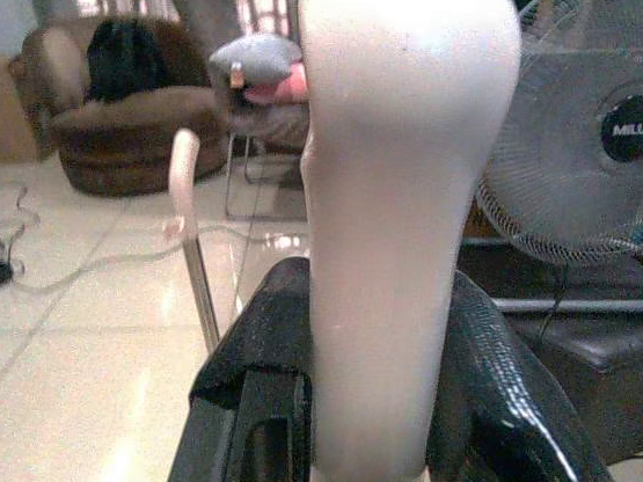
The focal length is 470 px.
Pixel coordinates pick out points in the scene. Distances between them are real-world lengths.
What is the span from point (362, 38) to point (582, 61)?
0.810 meters

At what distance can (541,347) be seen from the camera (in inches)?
31.97

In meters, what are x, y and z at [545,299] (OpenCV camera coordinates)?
(0.396, 0.104, 0.832)

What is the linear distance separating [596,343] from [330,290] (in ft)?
2.813

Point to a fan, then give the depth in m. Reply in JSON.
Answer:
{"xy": [599, 165], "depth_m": 0.735}

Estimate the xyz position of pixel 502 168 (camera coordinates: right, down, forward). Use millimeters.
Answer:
(295, -118, 764)

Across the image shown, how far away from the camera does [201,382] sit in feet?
0.200

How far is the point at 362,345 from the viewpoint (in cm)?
6.3

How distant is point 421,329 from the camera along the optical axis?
63mm

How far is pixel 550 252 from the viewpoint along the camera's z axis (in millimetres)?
813

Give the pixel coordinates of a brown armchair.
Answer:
[123, 118]

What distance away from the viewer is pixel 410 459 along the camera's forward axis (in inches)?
2.87

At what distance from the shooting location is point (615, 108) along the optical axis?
2.313 feet

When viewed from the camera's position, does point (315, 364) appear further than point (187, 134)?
No

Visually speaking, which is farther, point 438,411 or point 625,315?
point 625,315

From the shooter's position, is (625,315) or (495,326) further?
(625,315)

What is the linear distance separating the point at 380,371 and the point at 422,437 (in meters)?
0.016

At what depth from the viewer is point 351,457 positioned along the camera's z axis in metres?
0.072
